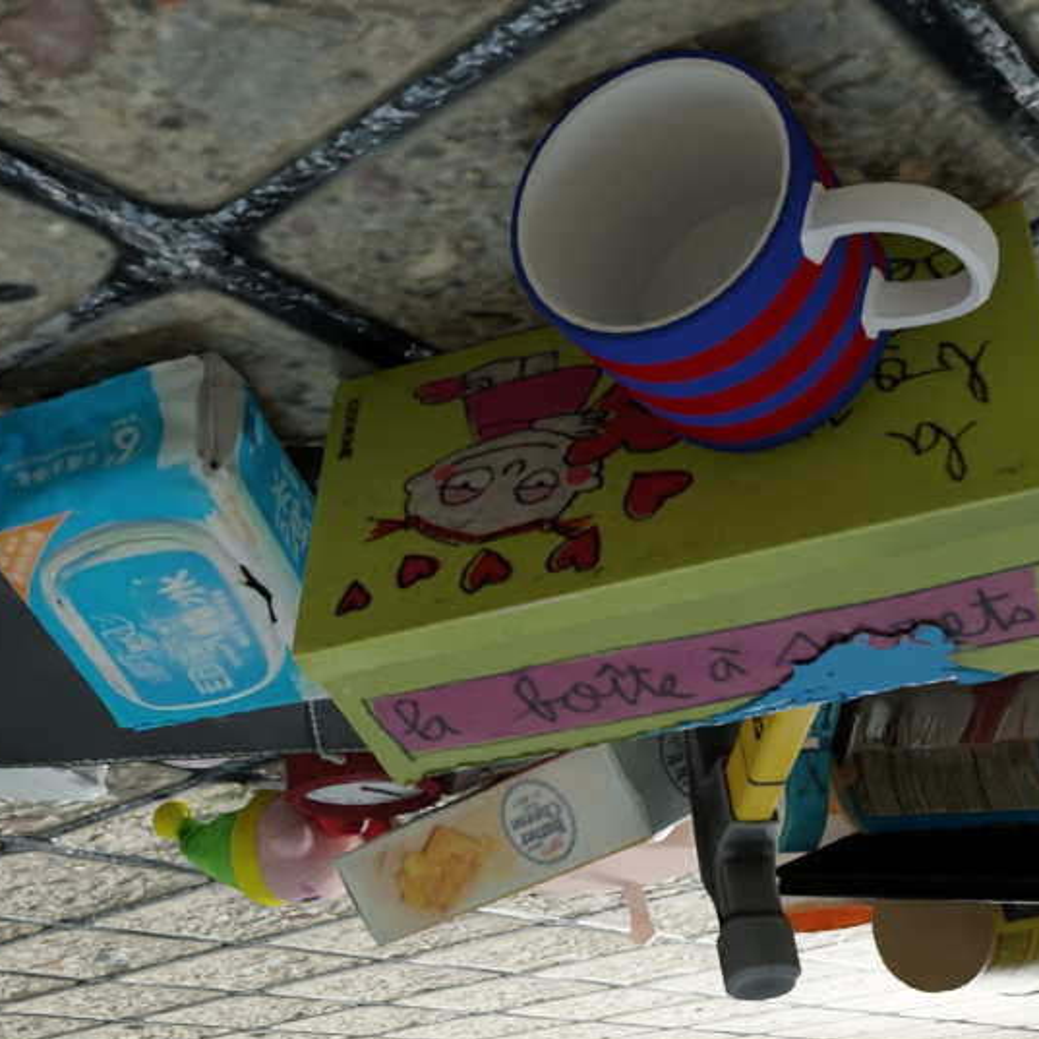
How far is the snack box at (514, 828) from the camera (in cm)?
93.7
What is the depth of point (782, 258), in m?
0.405
